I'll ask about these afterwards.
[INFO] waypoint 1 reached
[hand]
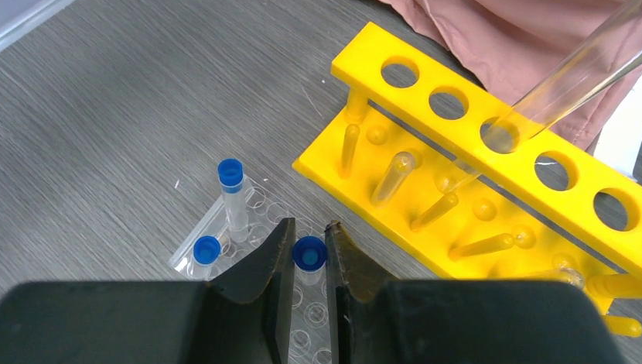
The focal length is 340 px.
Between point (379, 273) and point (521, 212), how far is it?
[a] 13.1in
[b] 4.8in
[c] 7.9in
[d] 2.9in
c
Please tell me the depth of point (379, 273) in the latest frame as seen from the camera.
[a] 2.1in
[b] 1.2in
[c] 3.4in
c
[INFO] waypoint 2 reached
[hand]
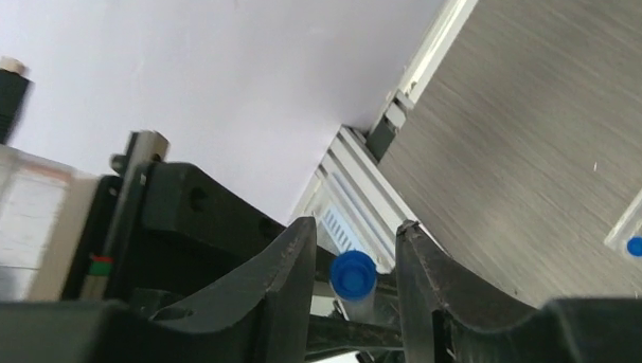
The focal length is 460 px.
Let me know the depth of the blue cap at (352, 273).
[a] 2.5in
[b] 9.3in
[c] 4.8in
c
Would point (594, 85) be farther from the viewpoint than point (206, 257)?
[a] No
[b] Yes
b
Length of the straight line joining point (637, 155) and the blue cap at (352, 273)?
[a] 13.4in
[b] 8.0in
a
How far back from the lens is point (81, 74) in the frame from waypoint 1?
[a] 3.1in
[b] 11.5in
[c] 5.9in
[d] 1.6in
b
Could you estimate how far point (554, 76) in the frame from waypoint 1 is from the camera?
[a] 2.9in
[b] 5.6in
b
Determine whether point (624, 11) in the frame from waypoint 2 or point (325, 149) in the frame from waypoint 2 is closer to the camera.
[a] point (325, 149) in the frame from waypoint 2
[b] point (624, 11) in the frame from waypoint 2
b
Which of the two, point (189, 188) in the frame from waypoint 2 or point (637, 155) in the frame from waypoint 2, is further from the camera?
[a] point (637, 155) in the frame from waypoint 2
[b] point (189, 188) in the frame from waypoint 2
a
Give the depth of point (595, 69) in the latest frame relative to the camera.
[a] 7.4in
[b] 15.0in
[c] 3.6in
b
